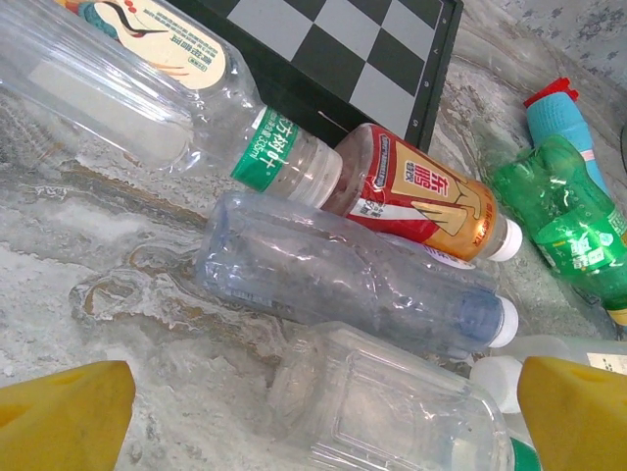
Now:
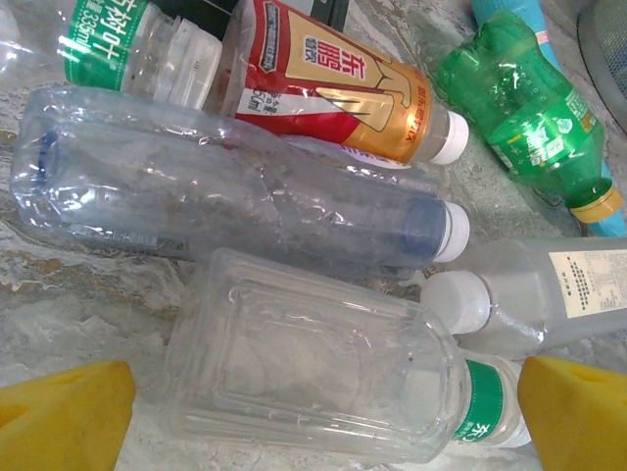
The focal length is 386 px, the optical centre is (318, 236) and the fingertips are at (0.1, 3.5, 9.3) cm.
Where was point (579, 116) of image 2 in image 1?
[619, 232]
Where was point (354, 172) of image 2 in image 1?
[433, 270]
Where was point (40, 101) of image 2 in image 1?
[231, 202]
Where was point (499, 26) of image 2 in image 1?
[552, 149]
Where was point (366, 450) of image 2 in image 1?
out of view
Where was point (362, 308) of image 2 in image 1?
[423, 379]
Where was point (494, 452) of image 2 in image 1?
out of view
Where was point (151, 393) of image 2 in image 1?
[255, 426]
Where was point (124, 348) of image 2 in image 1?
[239, 386]
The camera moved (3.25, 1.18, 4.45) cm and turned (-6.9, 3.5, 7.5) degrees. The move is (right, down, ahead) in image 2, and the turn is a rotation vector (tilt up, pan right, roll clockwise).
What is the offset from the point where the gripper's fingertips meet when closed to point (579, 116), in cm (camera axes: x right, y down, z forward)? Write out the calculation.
Same point in image 1: (619, 232)
Lens distortion: small
Without the rotation = (619, 232) rotated by (6.9, -3.5, -7.5) degrees = (581, 150)
Parallax in y = 150 - 116 = 34 px
Pixels from centre = 150 - 236 = -86 px
Depth = (focal length * move down - pixels from centre * move ahead) / parallax = (386 * 1.18 - (-86) * 4.45) / 34 = (455.48 - (-382.7)) / 34 = 838.18 / 34 = 24.7 cm
Right of the camera: about 17.0 cm
Down from the camera: about -7.7 cm
From the fingertips = (right, down, depth) - fingertips = (17.0, -7.7, 24.7) - (0.1, 3.5, 9.3) = (16.9, -11.2, 15.4) cm
Between the fingers? no
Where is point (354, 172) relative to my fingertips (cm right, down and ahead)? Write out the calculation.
Same point in image 1: (433, 270)
Lens distortion: small
Without the rotation = (433, 270) rotated by (6.9, -3.5, -7.5) degrees = (408, 210)
Parallax in x = 408 - 354 = 54 px
Pixels from centre = 408 - 318 = 90 px
Depth = (focal length * move right - pixels from centre * move ahead) / parallax = (386 * 3.25 - 90 * 4.45) / 54 = (1254.5 - 400.5) / 54 = 854 / 54 = 15.8 cm
Right of the camera = (x - centre x) * depth / focal length = (354 - 318) * 15.8 / 386 = 1.5 cm
Down from the camera = (y - centre y) * depth / focal length = (172 - 236) * 15.8 / 386 = -2.6 cm
From the fingertips = (right, down, depth) - fingertips = (1.5, -2.6, 15.8) - (0.1, 3.5, 9.3) = (1.4, -6.1, 6.5) cm
Between the fingers? no
